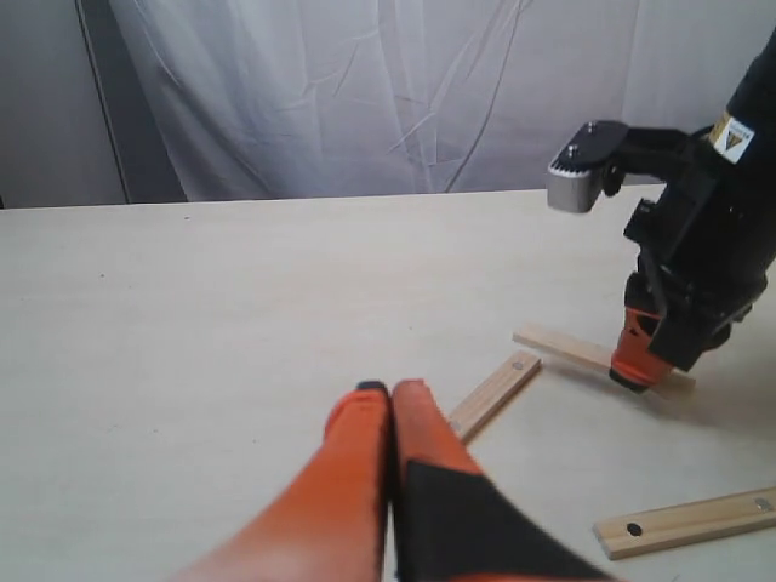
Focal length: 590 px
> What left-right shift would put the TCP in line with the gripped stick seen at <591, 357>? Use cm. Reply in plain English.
The left/right gap between the gripper fingers and the gripped stick seen at <591, 357> measures 14.4 centimeters right.
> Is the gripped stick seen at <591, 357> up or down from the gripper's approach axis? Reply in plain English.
For pointing at the gripped stick seen at <591, 357>, the required vertical shift in the gripper frame is down.
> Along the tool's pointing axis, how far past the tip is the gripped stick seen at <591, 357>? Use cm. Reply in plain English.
The approach-axis offset between the TCP and the gripped stick seen at <591, 357> is 27.5 centimeters.
